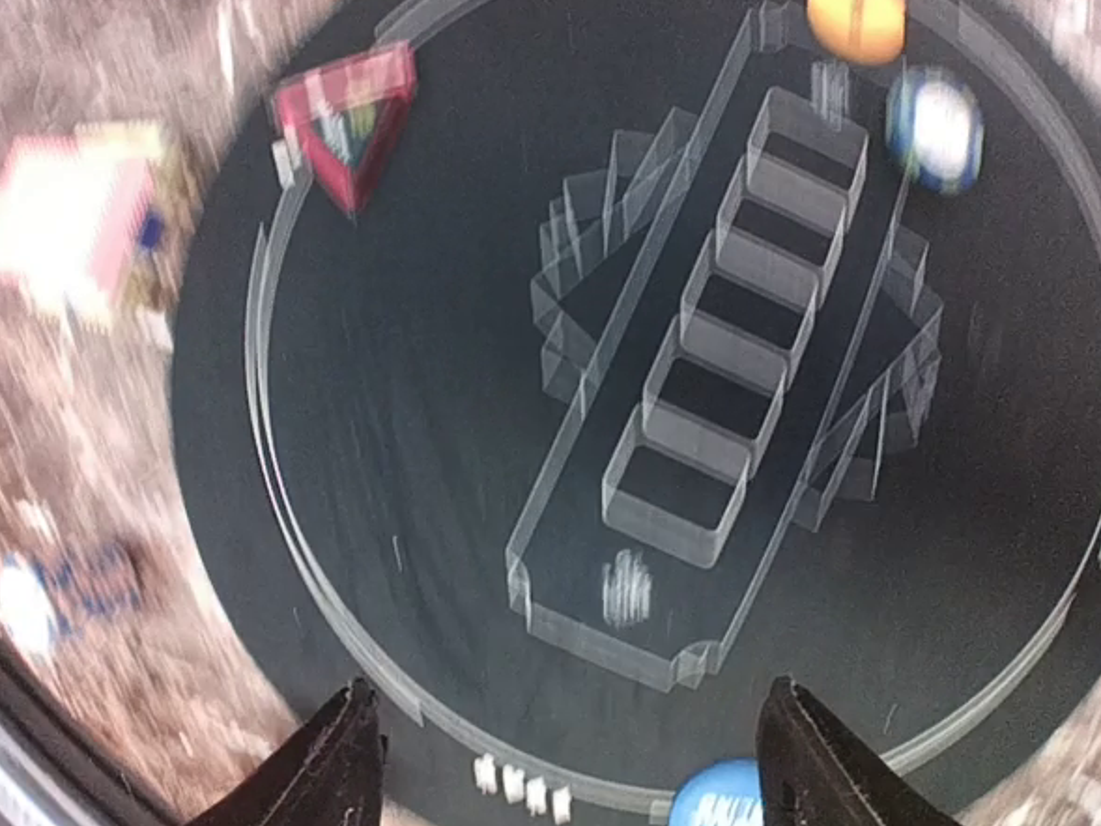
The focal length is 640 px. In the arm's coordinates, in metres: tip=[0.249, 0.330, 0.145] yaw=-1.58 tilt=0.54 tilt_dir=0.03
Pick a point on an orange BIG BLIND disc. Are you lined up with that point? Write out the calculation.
Orange BIG BLIND disc: at (855, 6)
Spot straight below the gripper: (583, 580)
Gap right in the picture ~ 0.125 m
Gap up in the picture ~ 0.241 m
Picture right, in the arm's axes = (cos(yaw), sin(yaw)) = (cos(-1.58), sin(-1.58)) = (-0.009, -1.000)
Picture up, in the arm's axes = (-sin(yaw), cos(yaw)) = (1.000, -0.009)
Move = gap right * picture right + gap up * picture up = 0.125 * (-0.009, -1.000) + 0.241 * (1.000, -0.009) = (0.240, -0.127) m
New position = tip + move = (0.249, 0.330) + (0.240, -0.127) = (0.489, 0.203) m
Distance to move = sqrt(0.240**2 + (-0.127)**2) = 0.272 m
Lined up (within 0.02 m)? 0.272 >= 0.02, so no
